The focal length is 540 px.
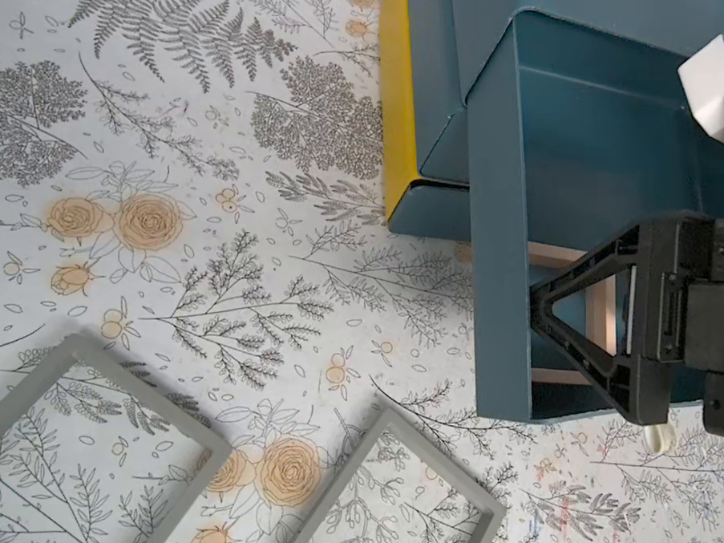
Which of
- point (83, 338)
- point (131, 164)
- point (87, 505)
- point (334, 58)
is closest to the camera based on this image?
point (87, 505)

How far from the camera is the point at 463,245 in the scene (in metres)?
0.454

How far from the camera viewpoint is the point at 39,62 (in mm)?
420

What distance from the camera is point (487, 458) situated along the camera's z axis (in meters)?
0.393

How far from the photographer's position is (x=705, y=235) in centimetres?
17.1

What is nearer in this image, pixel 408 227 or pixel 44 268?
pixel 44 268

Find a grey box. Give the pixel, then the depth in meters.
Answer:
(396, 536), 0.362 meters

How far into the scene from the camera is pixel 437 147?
34.2cm

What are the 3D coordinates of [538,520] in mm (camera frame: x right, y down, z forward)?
(133, 174, 386)

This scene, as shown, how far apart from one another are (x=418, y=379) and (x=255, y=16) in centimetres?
31.5

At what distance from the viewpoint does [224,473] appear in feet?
1.165

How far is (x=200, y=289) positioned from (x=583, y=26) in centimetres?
28.5

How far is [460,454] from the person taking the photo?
391 mm

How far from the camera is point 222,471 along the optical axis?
355mm

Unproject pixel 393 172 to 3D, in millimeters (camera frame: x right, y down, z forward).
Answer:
(28, -72, 422)

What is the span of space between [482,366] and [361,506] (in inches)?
6.14

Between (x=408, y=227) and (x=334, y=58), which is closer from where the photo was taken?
(x=408, y=227)

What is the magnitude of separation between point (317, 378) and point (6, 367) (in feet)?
0.571
